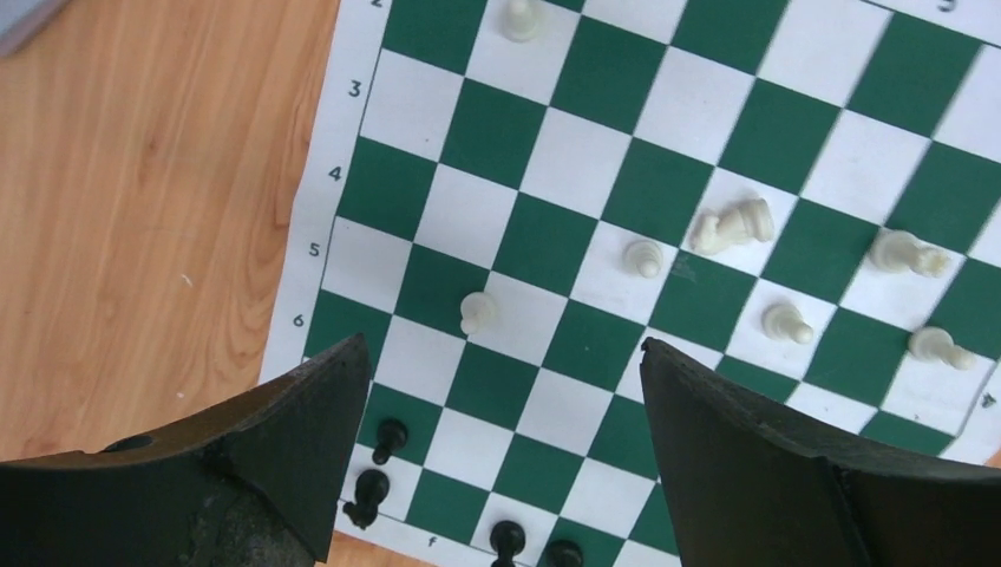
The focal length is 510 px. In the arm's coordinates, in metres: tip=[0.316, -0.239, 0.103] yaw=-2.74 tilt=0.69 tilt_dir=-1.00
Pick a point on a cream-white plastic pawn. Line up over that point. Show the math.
Cream-white plastic pawn: at (898, 253)
Spot straight below the gripper: (531, 288)
Gap right in the image ≈ 0.149 m
Gap up in the image ≈ 0.023 m
Image right, in the arm's axes = (cos(yaw), sin(yaw)) = (cos(-2.74), sin(-2.74)) = (-0.920, -0.391)
Image up, in the arm's axes = (-sin(yaw), cos(yaw)) = (0.391, -0.920)
Move = gap right × image right + gap up × image up = 0.149 × (-0.920, -0.391) + 0.023 × (0.391, -0.920) = (-0.128, -0.079) m
Goal = tip + move = (0.316, -0.239) + (-0.128, -0.079) = (0.188, -0.318) m
Distance to move = √((-0.128)² + (-0.079)²) = 0.150 m
Lined up before moving (within 0.02 m)? 0.150 ≥ 0.02, so no
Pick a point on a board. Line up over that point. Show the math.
Board: at (512, 156)
Spot straight below the gripper: (531, 288)
Gap right in the image ≈ -0.009 m
Gap up in the image ≈ 0.058 m
Image right, in the arm's axes = (cos(yaw), sin(yaw)) = (cos(-2.74), sin(-2.74)) = (-0.920, -0.391)
Image up, in the arm's axes = (-sin(yaw), cos(yaw)) = (0.391, -0.920)
Move = gap right × image right + gap up × image up = -0.009 × (-0.920, -0.391) + 0.058 × (0.391, -0.920) = (0.031, -0.050) m
Goal = tip + move = (0.316, -0.239) + (0.031, -0.050) = (0.347, -0.289) m
Distance to move = √(0.031² + (-0.050)²) = 0.059 m
Lined up before moving (within 0.02 m)? 0.059 ≥ 0.02, so no
